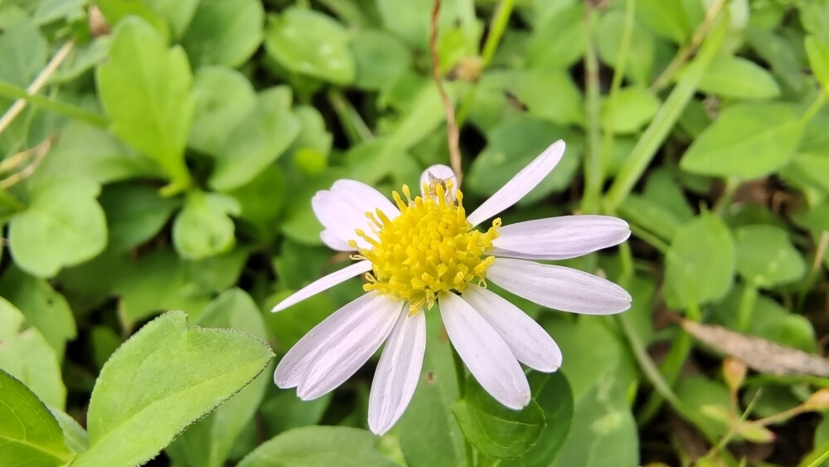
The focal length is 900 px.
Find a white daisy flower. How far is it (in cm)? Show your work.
Position in the image: (452, 280)
Endpoints: (283, 357), (628, 235)
Size in the image = √((628 - 283)² + (357 - 235)²) = 366 px
Physical size ≈ 2.5 cm
Depth = focal length × physical size / size in the image = 900 × 2.5 / 366 = 6.1 cm
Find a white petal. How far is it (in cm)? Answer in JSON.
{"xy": [558, 286], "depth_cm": 5.8}
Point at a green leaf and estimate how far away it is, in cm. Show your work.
Position in the image: (149, 96)
Endpoints: (126, 18), (177, 191)
Size in the image = √((177 - 126)² + (191 - 18)²) = 180 px
Physical size ≈ 1.6 cm
Depth = focal length × physical size / size in the image = 900 × 1.6 / 180 = 8.0 cm
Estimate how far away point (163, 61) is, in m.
0.081
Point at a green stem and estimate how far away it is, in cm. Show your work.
Position in the image: (593, 122)
Endpoints: (588, 2), (593, 211)
Size in the image = √((593 - 588)² + (211 - 2)²) = 209 px
Physical size ≈ 2.0 cm
Depth = focal length × physical size / size in the image = 900 × 2.0 / 209 = 8.6 cm
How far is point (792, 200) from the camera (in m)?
0.085
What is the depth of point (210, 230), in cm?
8.0
